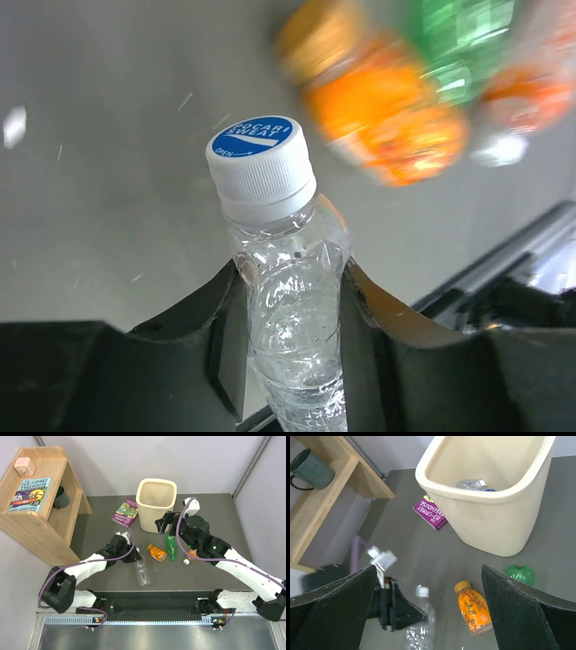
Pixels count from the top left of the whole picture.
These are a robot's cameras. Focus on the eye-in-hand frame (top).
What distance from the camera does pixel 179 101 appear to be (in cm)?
16.7

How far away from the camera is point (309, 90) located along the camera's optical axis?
19.2 cm

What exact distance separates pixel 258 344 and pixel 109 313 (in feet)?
0.284

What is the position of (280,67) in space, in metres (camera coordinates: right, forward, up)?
(-0.006, 0.194, 0.083)

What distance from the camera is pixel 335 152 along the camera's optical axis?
0.777ft

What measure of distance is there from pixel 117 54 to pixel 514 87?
30.9cm

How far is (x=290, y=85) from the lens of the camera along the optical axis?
0.660ft

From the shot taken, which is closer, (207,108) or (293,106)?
(207,108)

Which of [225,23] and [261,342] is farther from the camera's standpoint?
[225,23]

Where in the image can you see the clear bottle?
(286, 230)

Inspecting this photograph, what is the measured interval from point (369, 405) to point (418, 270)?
0.295 meters

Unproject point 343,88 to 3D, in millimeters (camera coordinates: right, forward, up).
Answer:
(26, 177, 65)

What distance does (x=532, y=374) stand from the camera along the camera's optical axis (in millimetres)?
31

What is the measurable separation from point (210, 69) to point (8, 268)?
0.411 feet

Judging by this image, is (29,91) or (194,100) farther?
(194,100)

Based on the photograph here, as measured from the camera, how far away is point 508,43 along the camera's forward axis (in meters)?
0.333

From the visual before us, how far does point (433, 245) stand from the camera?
1.163 ft

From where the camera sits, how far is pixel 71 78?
139mm
